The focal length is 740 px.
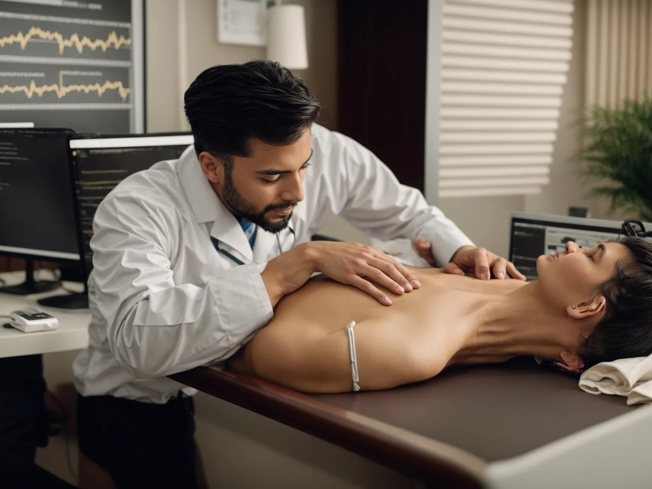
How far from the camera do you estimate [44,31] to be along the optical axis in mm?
2930

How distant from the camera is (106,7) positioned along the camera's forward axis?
3.03 metres

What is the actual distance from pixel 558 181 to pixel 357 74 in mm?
1304

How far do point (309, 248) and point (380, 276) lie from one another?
162 millimetres

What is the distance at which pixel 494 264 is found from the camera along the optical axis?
67.9 inches

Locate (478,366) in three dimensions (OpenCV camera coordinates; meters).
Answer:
(0.31, 0.25, 1.49)

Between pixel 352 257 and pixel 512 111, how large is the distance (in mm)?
2019

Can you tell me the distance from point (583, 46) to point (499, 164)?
3.34 ft

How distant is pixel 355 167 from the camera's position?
2151 millimetres

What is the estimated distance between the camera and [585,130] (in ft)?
12.1

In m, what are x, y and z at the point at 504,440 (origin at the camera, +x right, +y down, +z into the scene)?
(0.26, 0.29, 1.09)

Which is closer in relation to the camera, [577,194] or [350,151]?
[350,151]

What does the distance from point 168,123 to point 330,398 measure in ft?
7.21

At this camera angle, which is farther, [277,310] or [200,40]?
[200,40]

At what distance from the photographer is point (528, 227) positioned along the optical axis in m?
2.06

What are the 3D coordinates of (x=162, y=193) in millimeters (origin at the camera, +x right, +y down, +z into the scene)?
(-372, -115, 1687)

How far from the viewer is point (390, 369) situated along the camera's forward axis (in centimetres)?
129

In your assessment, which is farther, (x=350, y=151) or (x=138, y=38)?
(x=138, y=38)

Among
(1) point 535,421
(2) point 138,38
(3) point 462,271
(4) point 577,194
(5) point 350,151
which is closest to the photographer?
(1) point 535,421

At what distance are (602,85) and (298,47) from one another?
1687mm

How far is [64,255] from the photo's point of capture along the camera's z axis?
228cm

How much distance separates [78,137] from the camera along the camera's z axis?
2100mm

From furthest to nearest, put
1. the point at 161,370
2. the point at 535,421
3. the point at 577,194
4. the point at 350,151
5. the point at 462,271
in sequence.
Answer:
the point at 577,194 > the point at 350,151 > the point at 462,271 > the point at 161,370 > the point at 535,421
